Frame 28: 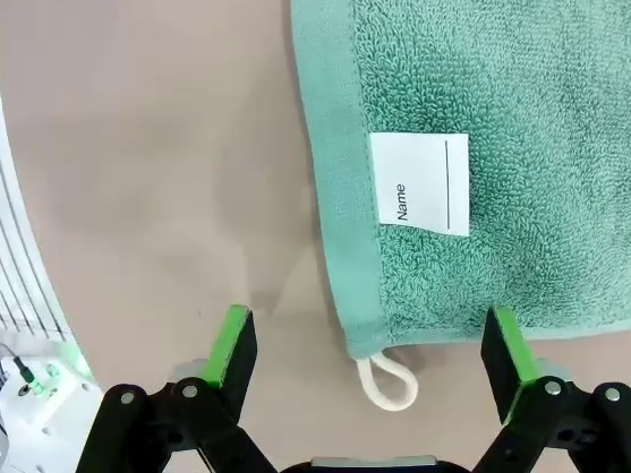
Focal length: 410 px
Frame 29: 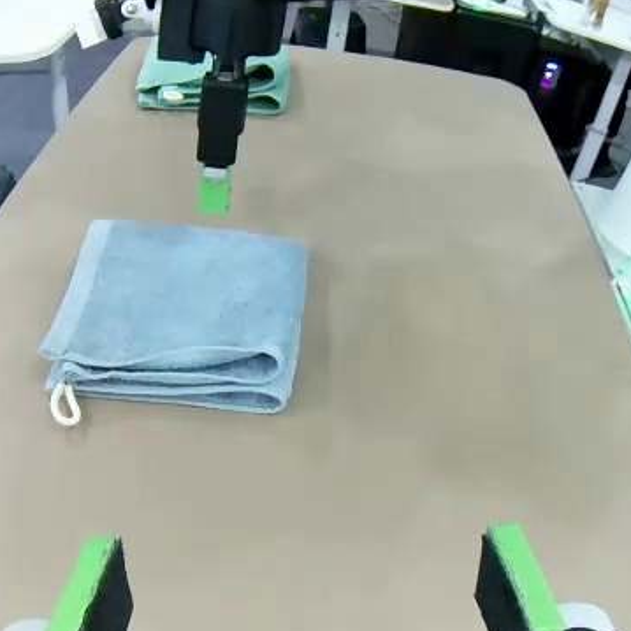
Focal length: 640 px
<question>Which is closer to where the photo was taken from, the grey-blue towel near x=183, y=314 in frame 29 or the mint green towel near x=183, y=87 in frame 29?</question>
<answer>The grey-blue towel, it seems.</answer>
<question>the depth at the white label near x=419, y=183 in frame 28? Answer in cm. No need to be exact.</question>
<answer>I'd estimate 13 centimeters.</answer>
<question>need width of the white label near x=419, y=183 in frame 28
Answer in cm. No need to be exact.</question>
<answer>I'd say 3 centimeters.</answer>
